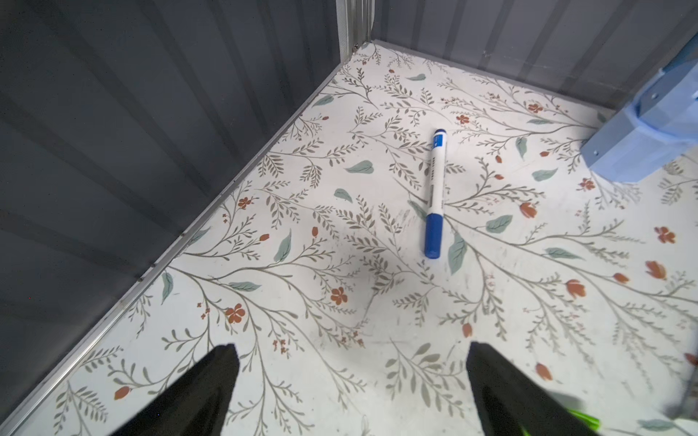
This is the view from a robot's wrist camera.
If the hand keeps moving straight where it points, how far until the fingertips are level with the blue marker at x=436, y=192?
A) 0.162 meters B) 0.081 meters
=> A
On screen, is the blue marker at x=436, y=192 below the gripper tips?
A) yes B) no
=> B
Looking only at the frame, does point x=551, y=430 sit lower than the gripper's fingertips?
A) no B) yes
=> B
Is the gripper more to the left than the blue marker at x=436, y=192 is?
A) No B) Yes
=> B
